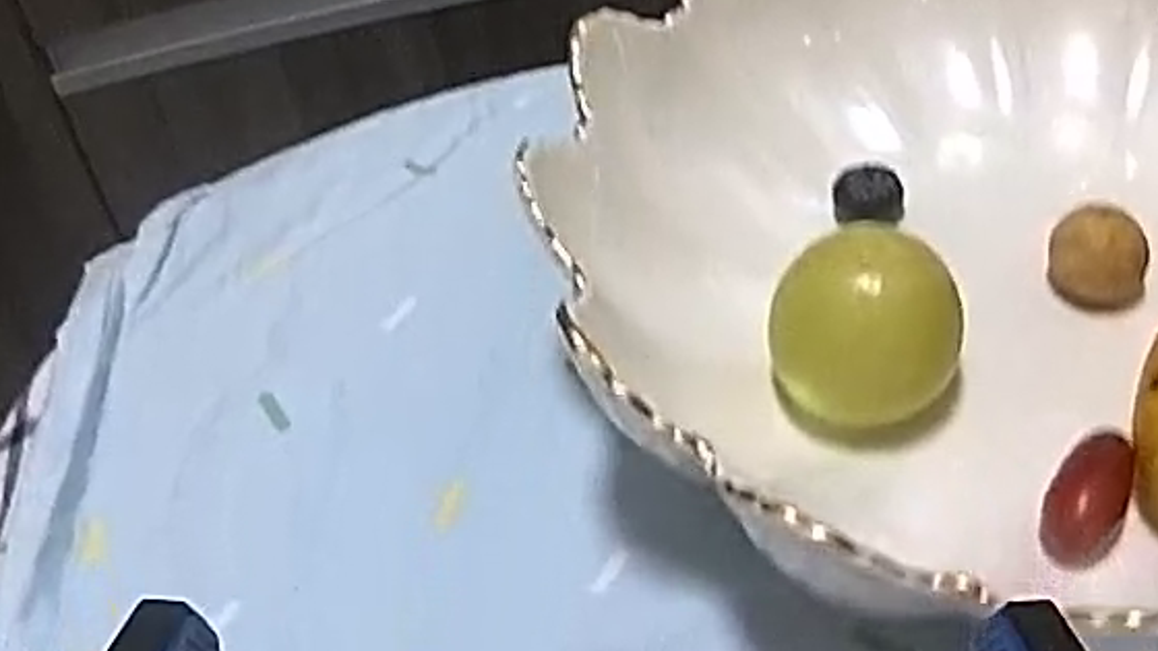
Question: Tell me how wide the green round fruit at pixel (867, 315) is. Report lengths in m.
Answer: It's about 0.046 metres across.

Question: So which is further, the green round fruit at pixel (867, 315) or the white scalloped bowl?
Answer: The farther one is the white scalloped bowl.

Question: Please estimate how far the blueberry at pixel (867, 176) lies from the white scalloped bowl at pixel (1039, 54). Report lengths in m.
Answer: Close to 0.081 metres.

